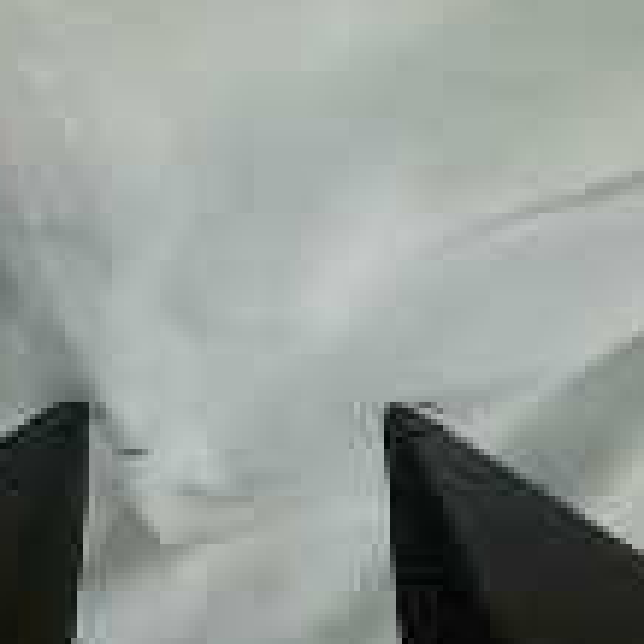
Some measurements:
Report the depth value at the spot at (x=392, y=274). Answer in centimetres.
approx. 21.8 centimetres
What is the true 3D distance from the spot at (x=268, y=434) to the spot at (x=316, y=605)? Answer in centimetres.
approx. 3.6 centimetres
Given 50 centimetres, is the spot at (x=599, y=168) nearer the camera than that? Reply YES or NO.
YES
